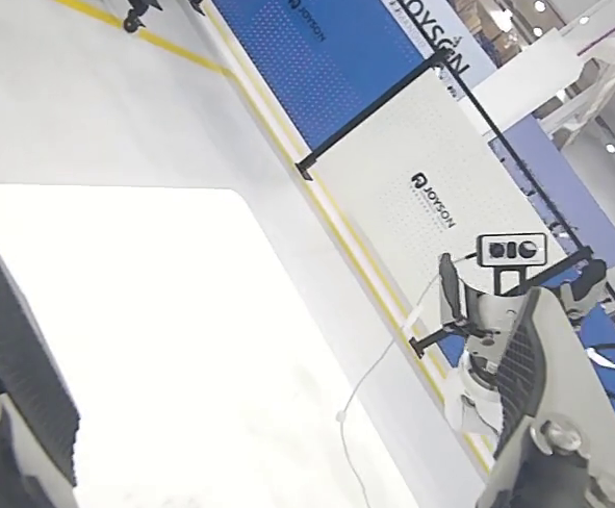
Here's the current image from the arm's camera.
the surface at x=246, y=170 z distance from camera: 2757 millimeters
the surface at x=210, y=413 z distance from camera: 486 millimeters
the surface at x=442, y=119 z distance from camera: 3139 millimeters
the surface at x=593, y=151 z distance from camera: 6975 millimeters
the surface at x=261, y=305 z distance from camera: 680 millimeters
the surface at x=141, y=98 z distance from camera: 2213 millimeters
